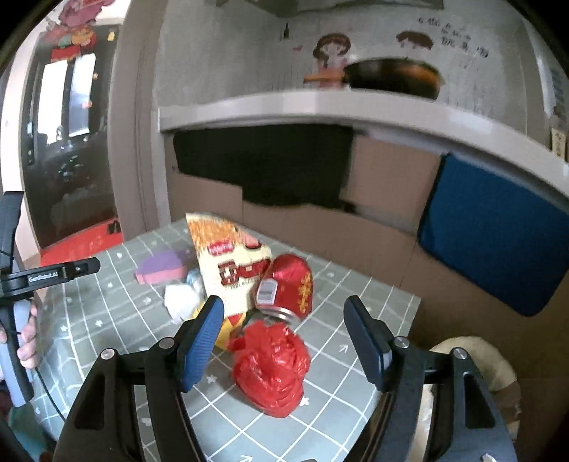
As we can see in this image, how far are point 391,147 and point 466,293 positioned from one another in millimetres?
309

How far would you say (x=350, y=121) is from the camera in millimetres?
336

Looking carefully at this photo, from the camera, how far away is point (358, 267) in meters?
0.435

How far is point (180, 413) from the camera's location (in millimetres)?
40

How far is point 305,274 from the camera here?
32.5 cm

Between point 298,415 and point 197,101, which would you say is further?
point 197,101

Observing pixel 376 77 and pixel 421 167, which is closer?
pixel 421 167

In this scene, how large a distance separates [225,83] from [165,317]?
1081 millimetres

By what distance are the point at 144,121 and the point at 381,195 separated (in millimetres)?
878

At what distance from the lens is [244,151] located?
19.70 inches

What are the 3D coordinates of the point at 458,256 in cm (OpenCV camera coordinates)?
(30.5, 2.7, 29.1)

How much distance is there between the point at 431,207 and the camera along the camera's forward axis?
0.298 metres

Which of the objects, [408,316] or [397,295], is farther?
[397,295]

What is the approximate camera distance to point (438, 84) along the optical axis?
376mm

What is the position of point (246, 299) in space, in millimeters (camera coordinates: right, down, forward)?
(-52, 83, 301)

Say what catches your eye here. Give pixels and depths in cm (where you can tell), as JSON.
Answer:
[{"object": "snack bag", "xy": [227, 259], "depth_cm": 32.3}, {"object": "can", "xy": [290, 284], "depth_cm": 30.3}, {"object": "cream-coloured basket", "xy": [493, 364]}, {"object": "sponge", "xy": [161, 270], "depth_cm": 34.5}, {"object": "red plastic bag", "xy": [271, 366], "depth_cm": 17.2}]

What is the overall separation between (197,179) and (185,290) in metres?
0.492

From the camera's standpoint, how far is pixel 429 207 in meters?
0.302
